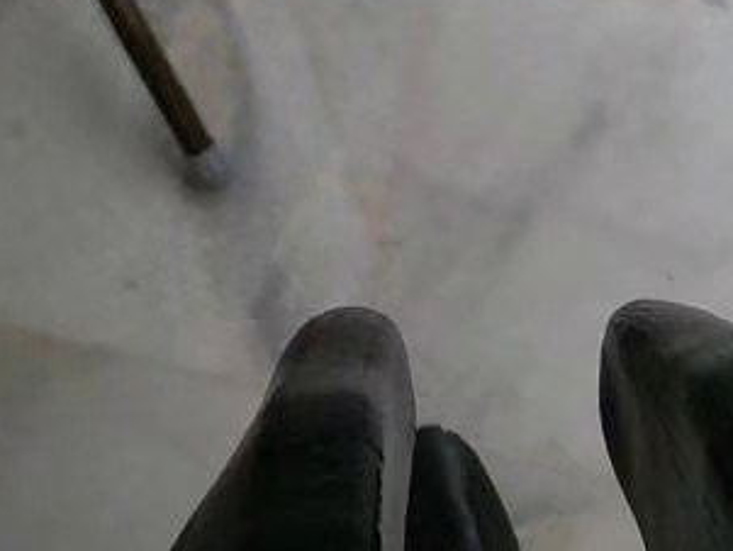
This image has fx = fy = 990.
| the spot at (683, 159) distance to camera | 66 centimetres |
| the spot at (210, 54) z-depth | 70 centimetres |
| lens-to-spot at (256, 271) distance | 68 centimetres |
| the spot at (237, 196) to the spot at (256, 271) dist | 5 centimetres |
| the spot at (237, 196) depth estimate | 69 centimetres |
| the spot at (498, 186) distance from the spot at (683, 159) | 13 centimetres |
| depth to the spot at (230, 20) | 70 centimetres |
